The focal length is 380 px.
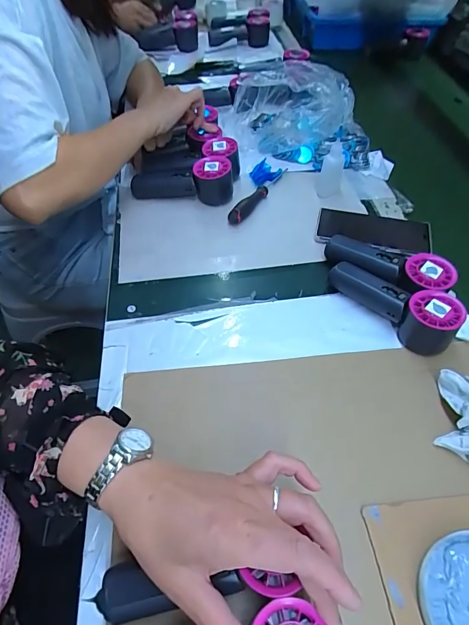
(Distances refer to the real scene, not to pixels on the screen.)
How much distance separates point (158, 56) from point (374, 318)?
3.091 feet

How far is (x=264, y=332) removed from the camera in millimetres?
457

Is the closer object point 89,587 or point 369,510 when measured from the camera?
point 89,587

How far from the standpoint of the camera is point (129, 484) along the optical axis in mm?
269

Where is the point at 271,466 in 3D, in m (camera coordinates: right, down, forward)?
(0.028, 0.119, 0.295)

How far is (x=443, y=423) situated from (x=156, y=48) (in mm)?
1088

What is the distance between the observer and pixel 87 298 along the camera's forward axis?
30.36 inches

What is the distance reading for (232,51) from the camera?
1.002 metres

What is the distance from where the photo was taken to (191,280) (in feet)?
1.683

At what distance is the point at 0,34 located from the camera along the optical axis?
0.409m

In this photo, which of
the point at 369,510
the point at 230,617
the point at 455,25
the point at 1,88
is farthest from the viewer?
the point at 455,25

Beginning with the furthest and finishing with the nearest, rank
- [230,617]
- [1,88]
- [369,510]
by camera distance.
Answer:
[1,88]
[369,510]
[230,617]

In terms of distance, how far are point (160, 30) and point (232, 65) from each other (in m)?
0.237

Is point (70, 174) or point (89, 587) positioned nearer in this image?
point (89, 587)

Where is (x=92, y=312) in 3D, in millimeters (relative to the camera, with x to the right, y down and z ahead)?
(-304, -1, 821)

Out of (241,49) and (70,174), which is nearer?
(70,174)

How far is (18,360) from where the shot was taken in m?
0.325

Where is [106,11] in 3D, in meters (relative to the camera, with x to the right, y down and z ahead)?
(-0.212, -0.500, 0.635)

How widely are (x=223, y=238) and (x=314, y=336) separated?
0.207m

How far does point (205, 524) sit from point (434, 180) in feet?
3.430

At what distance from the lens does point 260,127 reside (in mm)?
720

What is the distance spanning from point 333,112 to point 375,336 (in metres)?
0.396

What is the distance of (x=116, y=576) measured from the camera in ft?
0.940
